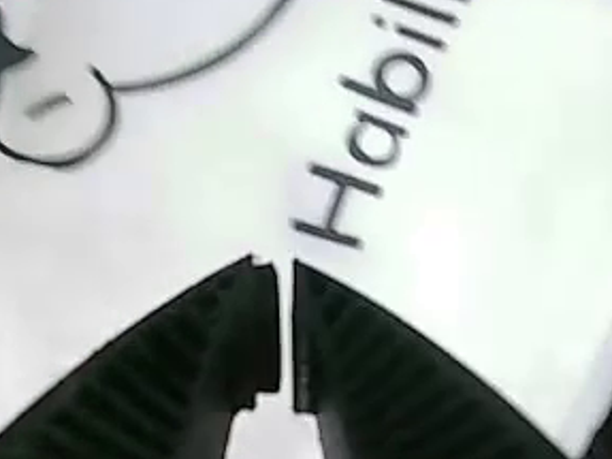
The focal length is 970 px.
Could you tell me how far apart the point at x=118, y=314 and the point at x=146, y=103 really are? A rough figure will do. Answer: That's roughly 2 inches.
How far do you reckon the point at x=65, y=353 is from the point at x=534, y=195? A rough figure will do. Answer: I get 5 inches.
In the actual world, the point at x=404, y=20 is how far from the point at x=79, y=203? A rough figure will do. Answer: About 3 inches, straight-line.
